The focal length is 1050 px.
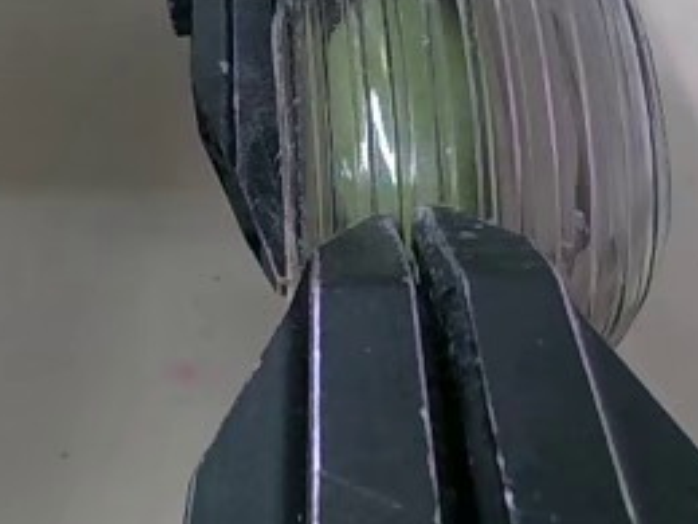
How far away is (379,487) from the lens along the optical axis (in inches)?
2.43

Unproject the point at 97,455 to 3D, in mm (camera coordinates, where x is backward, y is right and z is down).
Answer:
(-192, -46, 35)

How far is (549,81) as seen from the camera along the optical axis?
0.12m

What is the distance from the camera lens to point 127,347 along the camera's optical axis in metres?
0.21

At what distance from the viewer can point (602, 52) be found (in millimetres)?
123

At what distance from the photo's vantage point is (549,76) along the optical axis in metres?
0.12

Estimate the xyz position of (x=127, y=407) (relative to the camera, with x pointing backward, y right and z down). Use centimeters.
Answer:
(-19.8, -4.2, 2.7)

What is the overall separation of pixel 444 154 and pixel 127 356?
10.7 cm

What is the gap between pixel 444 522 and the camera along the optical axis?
0.203ft

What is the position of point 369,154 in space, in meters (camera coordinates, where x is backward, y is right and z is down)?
(-0.120, 0.002, -0.013)

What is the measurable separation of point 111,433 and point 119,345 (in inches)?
0.77

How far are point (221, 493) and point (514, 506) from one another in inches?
0.67

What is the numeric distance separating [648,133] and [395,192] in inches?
1.22

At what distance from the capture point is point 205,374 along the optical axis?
20.3 centimetres

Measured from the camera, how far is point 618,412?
0.220 feet

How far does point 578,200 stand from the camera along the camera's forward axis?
11.8 cm
